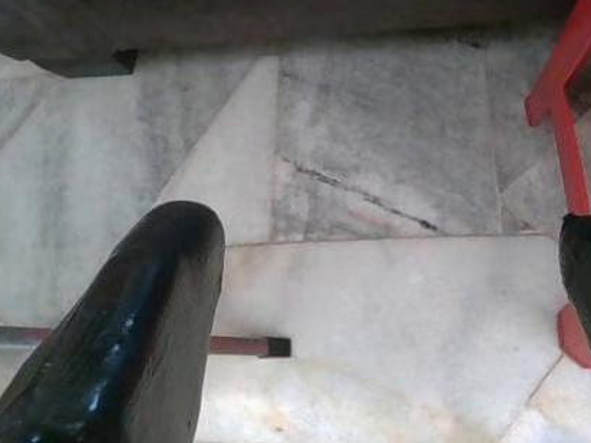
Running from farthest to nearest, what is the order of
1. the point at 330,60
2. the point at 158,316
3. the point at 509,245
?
the point at 330,60
the point at 509,245
the point at 158,316

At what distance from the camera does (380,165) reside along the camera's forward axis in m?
0.735

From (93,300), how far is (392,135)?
0.697 m

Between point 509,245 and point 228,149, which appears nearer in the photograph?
point 509,245

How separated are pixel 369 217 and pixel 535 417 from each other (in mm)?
290

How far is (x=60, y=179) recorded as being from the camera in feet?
2.833

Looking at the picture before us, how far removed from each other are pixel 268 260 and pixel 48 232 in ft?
1.084

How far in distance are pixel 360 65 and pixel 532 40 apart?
0.230 metres

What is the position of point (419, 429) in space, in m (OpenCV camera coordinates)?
(0.137, 0.227, 0.647)

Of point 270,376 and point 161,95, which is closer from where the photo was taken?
point 270,376

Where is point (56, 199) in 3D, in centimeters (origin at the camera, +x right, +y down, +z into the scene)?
(-33.9, -3.2, 85.5)

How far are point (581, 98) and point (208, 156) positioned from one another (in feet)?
1.619

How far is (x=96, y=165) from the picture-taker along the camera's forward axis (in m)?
0.853

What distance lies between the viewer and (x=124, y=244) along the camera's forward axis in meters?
0.085

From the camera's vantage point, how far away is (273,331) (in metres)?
0.717

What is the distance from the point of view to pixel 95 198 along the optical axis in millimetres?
839

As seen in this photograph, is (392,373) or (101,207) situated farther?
(101,207)

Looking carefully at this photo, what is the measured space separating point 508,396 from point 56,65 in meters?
0.746

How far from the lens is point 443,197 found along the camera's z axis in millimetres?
703

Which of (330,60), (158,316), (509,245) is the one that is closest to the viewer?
(158,316)

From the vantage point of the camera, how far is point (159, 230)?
3.38 inches

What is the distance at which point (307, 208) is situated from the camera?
74.7 cm

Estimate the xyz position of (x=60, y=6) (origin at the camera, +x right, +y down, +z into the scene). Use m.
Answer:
(-0.273, -0.251, 0.679)
